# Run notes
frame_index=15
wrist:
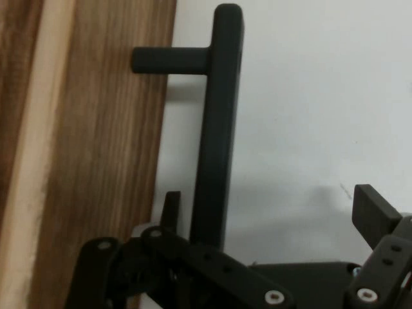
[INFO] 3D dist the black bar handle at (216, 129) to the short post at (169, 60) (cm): 4.1
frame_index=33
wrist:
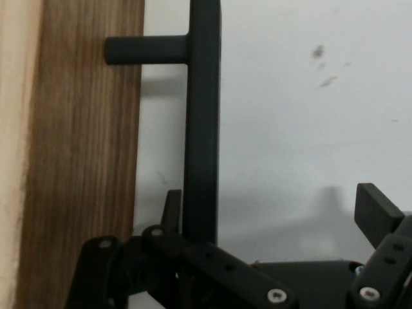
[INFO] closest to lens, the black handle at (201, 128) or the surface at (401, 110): black handle at (201, 128)
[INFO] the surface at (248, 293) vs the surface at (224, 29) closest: surface at (248, 293)
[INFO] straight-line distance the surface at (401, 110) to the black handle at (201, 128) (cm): 13.1
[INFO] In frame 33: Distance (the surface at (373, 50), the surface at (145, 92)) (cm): 14.1
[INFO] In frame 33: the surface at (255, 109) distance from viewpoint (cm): 23.9
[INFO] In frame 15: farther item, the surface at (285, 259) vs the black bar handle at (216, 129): surface at (285, 259)
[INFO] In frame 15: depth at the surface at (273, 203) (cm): 22.8
